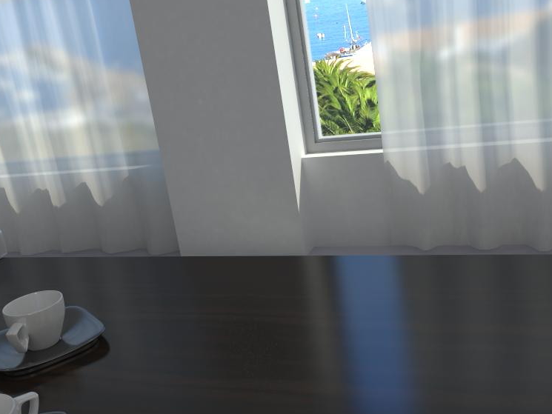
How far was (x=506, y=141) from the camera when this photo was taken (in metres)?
3.00

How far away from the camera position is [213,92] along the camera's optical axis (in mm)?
3340

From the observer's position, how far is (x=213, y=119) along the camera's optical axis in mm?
3390

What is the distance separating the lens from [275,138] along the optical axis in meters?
3.30

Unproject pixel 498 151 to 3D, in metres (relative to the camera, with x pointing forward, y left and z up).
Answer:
(3.02, -1.02, 0.26)

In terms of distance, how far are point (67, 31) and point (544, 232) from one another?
2.67 meters

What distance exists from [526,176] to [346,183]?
88 cm

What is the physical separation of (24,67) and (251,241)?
1655 millimetres

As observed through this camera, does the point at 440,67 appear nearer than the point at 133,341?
No

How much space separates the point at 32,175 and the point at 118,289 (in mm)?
3274

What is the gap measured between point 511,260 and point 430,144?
221cm

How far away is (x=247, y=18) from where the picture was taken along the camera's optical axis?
10.3ft

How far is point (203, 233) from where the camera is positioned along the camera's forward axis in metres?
3.63

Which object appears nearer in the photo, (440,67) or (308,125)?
(440,67)

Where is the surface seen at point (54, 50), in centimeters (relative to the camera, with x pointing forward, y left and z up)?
(373, 126, 89)

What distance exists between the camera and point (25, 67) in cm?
376

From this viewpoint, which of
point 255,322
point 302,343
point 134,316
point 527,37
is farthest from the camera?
point 527,37

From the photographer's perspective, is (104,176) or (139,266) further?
(104,176)

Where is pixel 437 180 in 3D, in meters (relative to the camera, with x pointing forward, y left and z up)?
(3.15, -0.77, 0.13)

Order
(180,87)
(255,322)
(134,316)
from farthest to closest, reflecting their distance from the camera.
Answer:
(180,87), (134,316), (255,322)

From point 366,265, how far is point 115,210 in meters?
3.08

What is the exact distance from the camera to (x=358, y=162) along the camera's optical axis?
334cm

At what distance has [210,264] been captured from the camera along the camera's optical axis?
1.11 m
